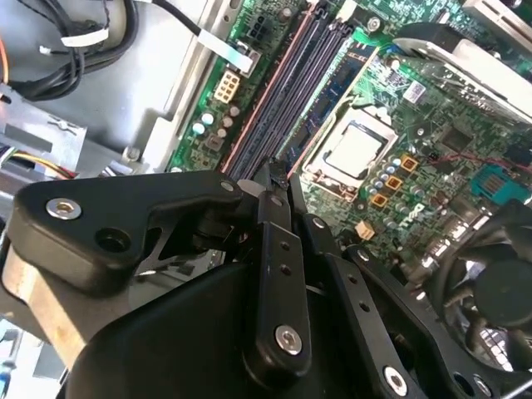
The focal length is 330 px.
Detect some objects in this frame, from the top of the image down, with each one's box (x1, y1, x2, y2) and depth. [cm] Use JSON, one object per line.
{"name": "green computer motherboard", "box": [168, 0, 532, 268], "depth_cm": 26.3}
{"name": "black cable bundle", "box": [11, 0, 139, 101], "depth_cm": 21.6}
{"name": "black cable", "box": [32, 0, 85, 100], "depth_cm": 20.8}
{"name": "black cable", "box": [86, 0, 139, 72], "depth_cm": 21.7}
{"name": "black cooling fan", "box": [431, 201, 532, 371], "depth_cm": 21.4}

